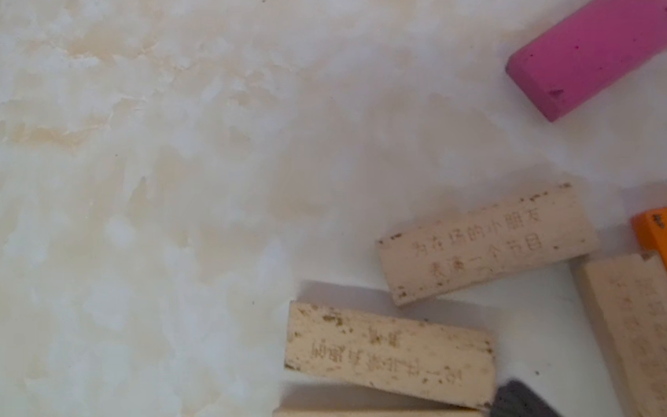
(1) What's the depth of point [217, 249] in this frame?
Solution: Looks like 24.6 cm.
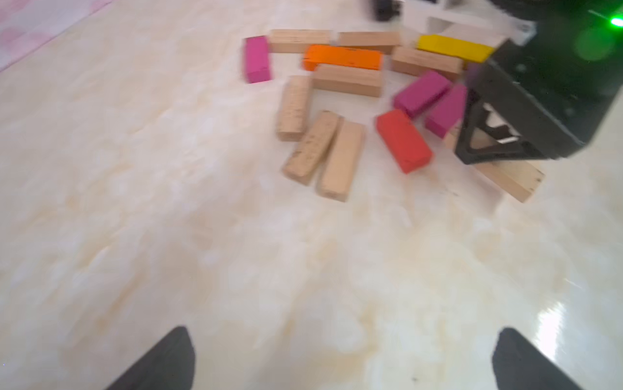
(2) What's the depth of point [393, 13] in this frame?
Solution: Looks like 38.0 cm.
